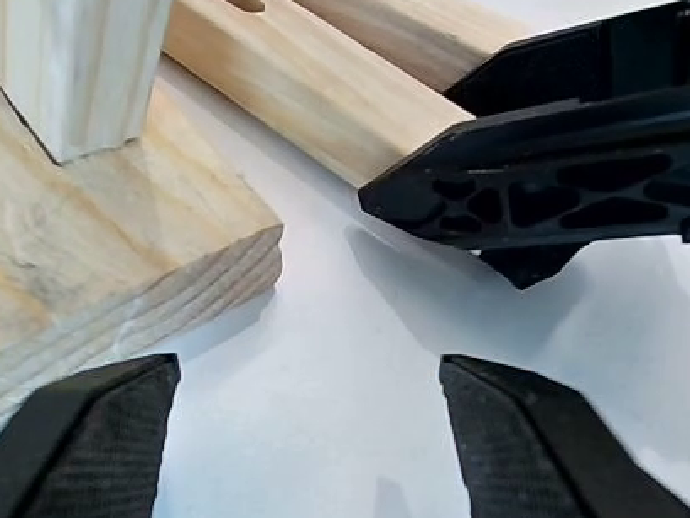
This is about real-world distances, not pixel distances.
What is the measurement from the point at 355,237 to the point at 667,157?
73mm

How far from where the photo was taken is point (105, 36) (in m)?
0.091

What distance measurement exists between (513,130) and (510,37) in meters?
0.091

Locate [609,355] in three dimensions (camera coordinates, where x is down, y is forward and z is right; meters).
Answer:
(0.027, 0.145, 0.072)

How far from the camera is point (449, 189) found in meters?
0.129

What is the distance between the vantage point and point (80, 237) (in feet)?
0.309

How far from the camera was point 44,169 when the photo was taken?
10.3 cm

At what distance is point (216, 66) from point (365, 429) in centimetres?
11.7

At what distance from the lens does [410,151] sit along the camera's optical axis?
0.142 meters

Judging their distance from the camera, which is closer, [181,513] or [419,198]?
[181,513]

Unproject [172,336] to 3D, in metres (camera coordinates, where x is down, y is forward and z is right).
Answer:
(0.018, 0.114, -0.040)

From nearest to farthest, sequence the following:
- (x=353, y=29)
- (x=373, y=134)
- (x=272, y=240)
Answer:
1. (x=272, y=240)
2. (x=373, y=134)
3. (x=353, y=29)

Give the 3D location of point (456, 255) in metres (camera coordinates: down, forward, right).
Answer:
(0.000, 0.156, 0.033)

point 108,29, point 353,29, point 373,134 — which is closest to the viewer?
point 108,29

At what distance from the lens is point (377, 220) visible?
6.19 inches

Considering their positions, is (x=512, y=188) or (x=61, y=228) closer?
(x=61, y=228)

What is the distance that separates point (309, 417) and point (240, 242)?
0.042m

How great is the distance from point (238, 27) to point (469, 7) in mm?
88

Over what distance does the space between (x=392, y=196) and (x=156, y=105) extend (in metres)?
0.062

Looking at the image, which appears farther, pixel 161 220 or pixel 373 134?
pixel 373 134

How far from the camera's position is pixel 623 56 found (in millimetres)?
157

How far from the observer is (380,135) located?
5.69 inches

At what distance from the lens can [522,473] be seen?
6.6 centimetres
